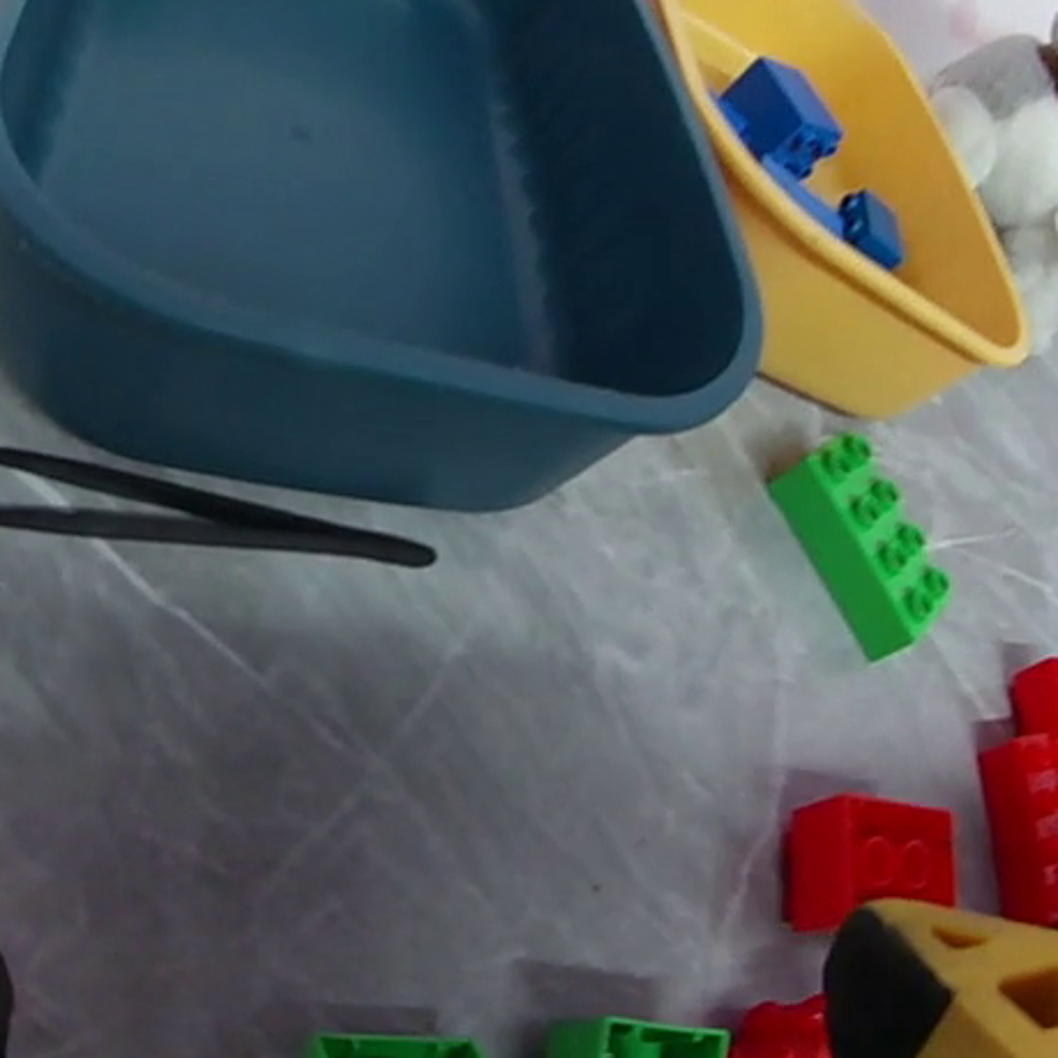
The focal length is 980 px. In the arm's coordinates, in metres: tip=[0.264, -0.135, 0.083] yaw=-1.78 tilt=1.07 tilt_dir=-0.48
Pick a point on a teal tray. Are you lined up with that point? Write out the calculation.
Teal tray: at (220, 360)
Going straight down, the gripper lands at: (236, 978)
Error right in the picture ≈ -0.025 m
Error up in the picture ≈ 0.085 m
Picture right, in the arm's axes = (cos(yaw), sin(yaw)) = (cos(-1.78), sin(-1.78)) = (-0.208, -0.978)
Picture up, in the arm's axes = (-sin(yaw), cos(yaw)) = (0.978, -0.208)
Move = error right · picture right + error up · picture up = -0.025 · (-0.208, -0.978) + 0.085 · (0.978, -0.208) = (0.088, 0.007) m
New position = tip + move = (0.264, -0.135) + (0.088, 0.007) = (0.352, -0.128) m
Distance to move = √(0.088² + 0.007²) = 0.088 m
Lined up (within 0.02 m)? 0.088 ≥ 0.02, so no
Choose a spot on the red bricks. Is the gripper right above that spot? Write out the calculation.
Red bricks: at (872, 856)
Going straight down, the gripper lands at: (236, 978)
Error right in the picture ≈ 0.150 m
Error up in the picture ≈ 0.025 m
Picture right, in the arm's axes = (cos(yaw), sin(yaw)) = (cos(-1.78), sin(-1.78)) = (-0.208, -0.978)
Picture up, in the arm's axes = (-sin(yaw), cos(yaw)) = (0.978, -0.208)
Move = error right · picture right + error up · picture up = 0.150 · (-0.208, -0.978) + 0.025 · (0.978, -0.208) = (-0.007, -0.152) m
New position = tip + move = (0.264, -0.135) + (-0.007, -0.152) = (0.257, -0.287) m
Distance to move = √((-0.007)² + (-0.152)²) = 0.152 m
Lined up (within 0.02 m)? 0.152 ≥ 0.02, so no
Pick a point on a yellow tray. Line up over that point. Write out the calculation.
Yellow tray: at (867, 349)
Going straight down, the gripper lands at: (236, 978)
Error right in the picture ≈ 0.166 m
Error up in the picture ≈ 0.171 m
Picture right, in the arm's axes = (cos(yaw), sin(yaw)) = (cos(-1.78), sin(-1.78)) = (-0.208, -0.978)
Picture up, in the arm's axes = (-sin(yaw), cos(yaw)) = (0.978, -0.208)
Move = error right · picture right + error up · picture up = 0.166 · (-0.208, -0.978) + 0.171 · (0.978, -0.208) = (0.133, -0.198) m
New position = tip + move = (0.264, -0.135) + (0.133, -0.198) = (0.397, -0.333) m
Distance to move = √(0.133² + (-0.198)²) = 0.239 m
Lined up before the move (within 0.02 m)? 0.239 ≥ 0.02, so no
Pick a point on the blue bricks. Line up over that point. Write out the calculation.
Blue bricks: at (780, 116)
Going straight down, the gripper lands at: (236, 978)
Error right in the picture ≈ 0.180 m
Error up in the picture ≈ 0.305 m
Picture right, in the arm's axes = (cos(yaw), sin(yaw)) = (cos(-1.78), sin(-1.78)) = (-0.208, -0.978)
Picture up, in the arm's axes = (-sin(yaw), cos(yaw)) = (0.978, -0.208)
Move = error right · picture right + error up · picture up = 0.180 · (-0.208, -0.978) + 0.305 · (0.978, -0.208) = (0.261, -0.239) m
New position = tip + move = (0.264, -0.135) + (0.261, -0.239) = (0.525, -0.374) m
Distance to move = √(0.261² + (-0.239)²) = 0.354 m
Lined up before the move (within 0.02 m)? 0.354 ≥ 0.02, so no
